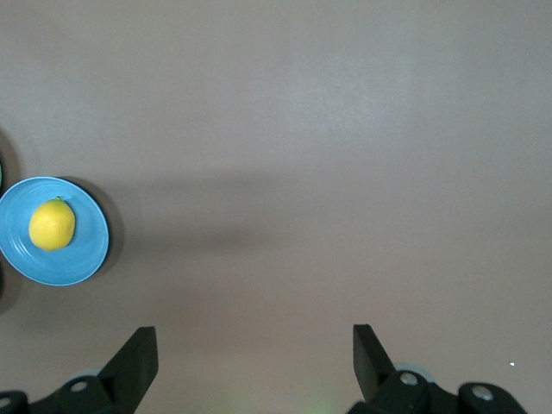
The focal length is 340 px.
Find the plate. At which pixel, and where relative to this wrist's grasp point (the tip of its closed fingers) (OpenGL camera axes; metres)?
(88, 253), offset (-0.329, -0.021, -0.431)

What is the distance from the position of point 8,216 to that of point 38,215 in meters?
0.090

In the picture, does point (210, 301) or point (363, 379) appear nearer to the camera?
point (363, 379)

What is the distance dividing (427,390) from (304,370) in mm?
613

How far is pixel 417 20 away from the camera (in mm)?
519

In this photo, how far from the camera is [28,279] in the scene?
2.033 feet

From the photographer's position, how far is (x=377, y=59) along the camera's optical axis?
532mm

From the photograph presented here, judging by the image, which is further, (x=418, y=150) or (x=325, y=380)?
(x=325, y=380)

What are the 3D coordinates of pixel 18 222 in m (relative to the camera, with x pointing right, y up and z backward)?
(-0.457, -0.024, -0.582)

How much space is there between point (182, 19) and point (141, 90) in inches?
5.14

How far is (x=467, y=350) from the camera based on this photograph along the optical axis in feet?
2.095

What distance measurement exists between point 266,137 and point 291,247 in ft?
0.646

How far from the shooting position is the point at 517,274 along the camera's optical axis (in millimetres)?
605

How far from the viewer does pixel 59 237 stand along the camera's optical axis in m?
0.545

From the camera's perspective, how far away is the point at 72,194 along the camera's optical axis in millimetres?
575

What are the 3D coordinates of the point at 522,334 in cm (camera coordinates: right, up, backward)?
(46.5, -24.0, -62.9)

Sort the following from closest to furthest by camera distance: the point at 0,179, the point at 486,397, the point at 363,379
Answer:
the point at 486,397, the point at 363,379, the point at 0,179

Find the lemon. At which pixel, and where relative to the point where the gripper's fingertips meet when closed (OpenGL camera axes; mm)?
[51, 225], offset (-356, 32, -372)

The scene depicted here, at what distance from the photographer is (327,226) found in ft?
1.940
